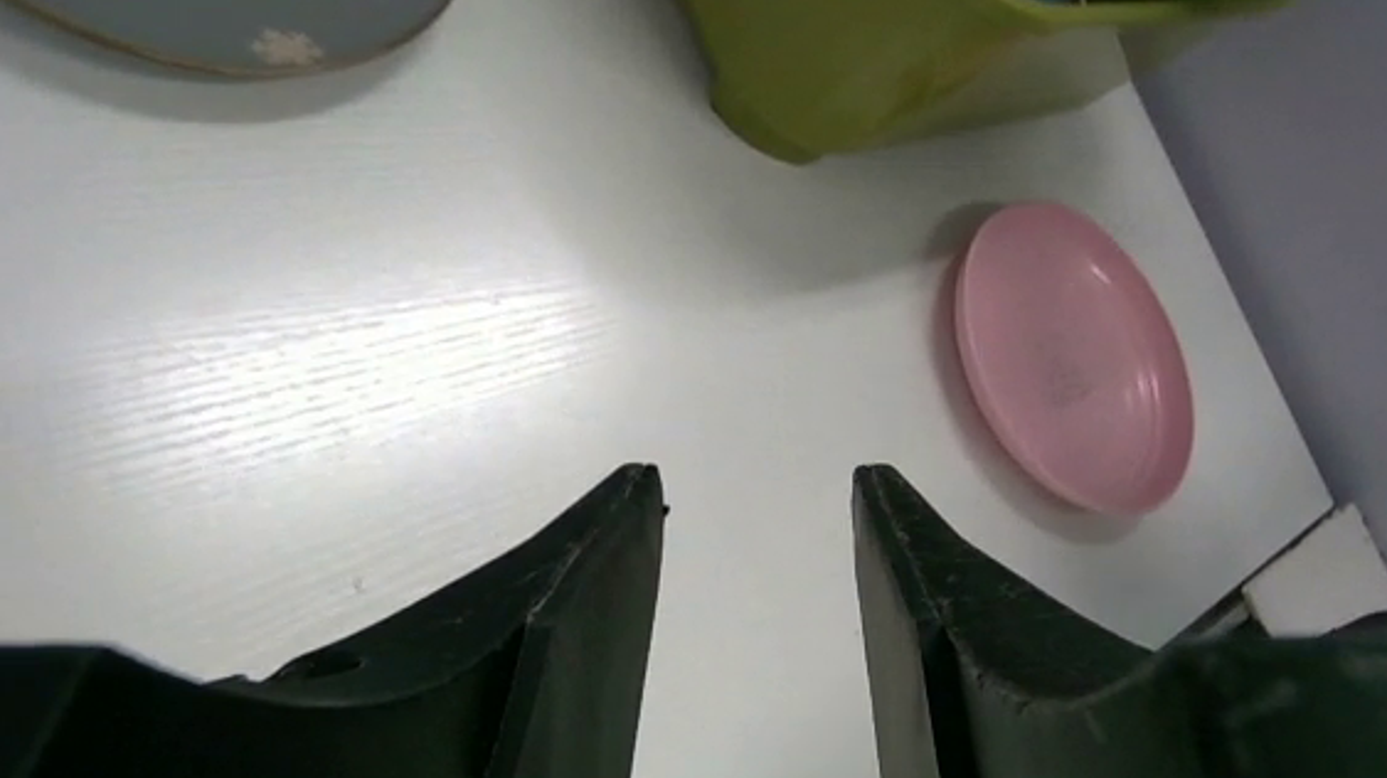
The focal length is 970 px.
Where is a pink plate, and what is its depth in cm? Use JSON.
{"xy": [1070, 350], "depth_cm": 58.4}
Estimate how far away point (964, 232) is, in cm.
57.6
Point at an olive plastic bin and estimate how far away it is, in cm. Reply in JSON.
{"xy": [851, 30], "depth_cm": 41.7}
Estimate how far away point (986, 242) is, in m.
0.554
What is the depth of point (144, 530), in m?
0.296
